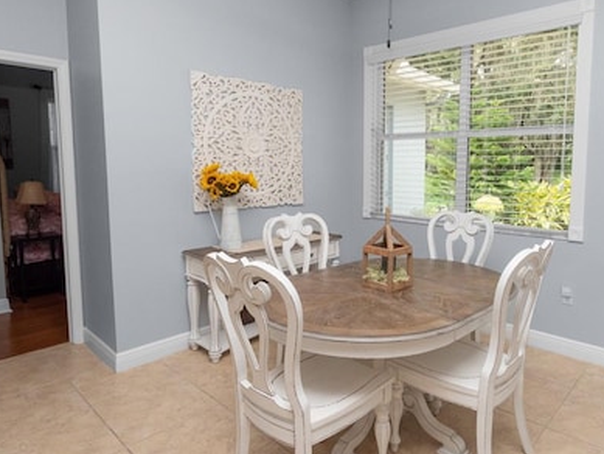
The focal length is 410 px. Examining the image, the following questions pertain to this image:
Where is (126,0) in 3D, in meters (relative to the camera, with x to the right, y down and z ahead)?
(-1.06, -1.43, 2.76)

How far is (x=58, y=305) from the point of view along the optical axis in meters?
4.49

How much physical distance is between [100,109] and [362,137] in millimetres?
2162

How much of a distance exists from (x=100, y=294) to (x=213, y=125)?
141 cm

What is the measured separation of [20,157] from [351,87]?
4.46 meters

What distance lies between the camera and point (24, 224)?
481 centimetres

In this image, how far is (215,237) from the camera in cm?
333

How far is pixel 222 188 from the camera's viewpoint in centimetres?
299

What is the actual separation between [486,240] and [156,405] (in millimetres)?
2166

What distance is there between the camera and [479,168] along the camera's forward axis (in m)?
3.09

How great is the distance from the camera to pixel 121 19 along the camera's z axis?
9.06ft

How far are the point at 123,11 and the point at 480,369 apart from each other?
2909 mm

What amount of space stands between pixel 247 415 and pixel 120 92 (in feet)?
7.02

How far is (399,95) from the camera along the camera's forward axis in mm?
3641

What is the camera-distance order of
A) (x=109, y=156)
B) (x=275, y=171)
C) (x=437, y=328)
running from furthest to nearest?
(x=275, y=171) → (x=109, y=156) → (x=437, y=328)

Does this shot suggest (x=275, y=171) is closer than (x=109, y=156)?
No

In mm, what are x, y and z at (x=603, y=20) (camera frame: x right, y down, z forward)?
(1922, -1315, 2240)

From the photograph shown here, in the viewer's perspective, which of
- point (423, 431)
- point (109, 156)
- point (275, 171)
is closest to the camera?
point (423, 431)

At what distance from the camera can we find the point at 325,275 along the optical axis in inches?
87.4

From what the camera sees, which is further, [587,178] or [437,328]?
[587,178]

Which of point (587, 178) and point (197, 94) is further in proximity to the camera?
point (197, 94)

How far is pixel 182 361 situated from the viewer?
308cm

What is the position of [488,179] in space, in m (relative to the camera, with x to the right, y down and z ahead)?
(1.50, -0.38, 3.03)
